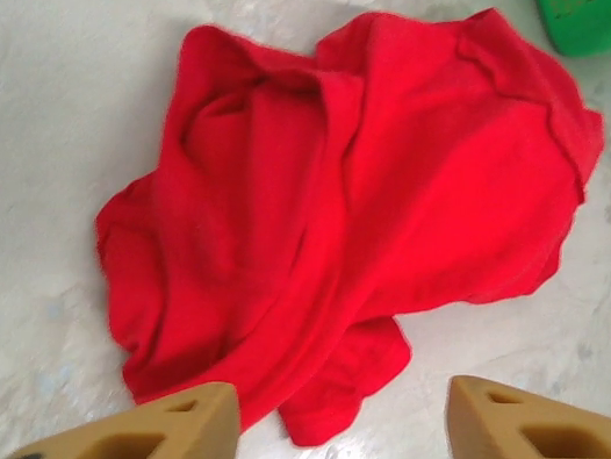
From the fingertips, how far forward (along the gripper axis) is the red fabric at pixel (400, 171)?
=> 16.3 centimetres
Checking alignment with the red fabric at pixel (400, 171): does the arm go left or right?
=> right
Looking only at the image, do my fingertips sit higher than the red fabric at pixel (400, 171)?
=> no
